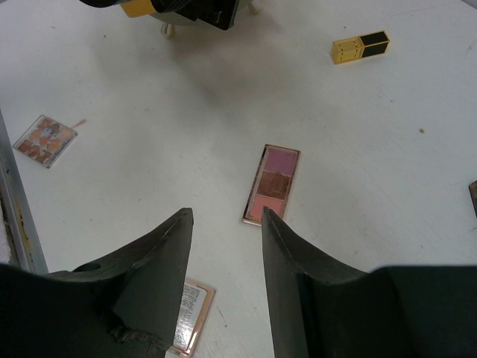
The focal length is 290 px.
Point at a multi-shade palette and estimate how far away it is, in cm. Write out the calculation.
Pixel: (45, 139)
Endpoints: (30, 158), (59, 123)
Apparent size = √((59 − 30)² + (158 − 123)²) = 45 px
Physical size ≈ 6.5 cm
Depth = focal length × physical size ÷ apparent size = 290 × 6.5 ÷ 45 = 41.9 cm
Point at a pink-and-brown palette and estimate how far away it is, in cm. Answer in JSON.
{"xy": [273, 183], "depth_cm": 35.4}
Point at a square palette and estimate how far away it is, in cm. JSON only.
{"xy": [192, 313], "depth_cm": 30.0}
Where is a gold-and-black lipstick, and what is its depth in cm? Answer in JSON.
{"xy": [360, 48], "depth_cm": 40.4}
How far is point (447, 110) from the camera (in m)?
0.371
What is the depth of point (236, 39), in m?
0.470
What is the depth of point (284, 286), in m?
0.078
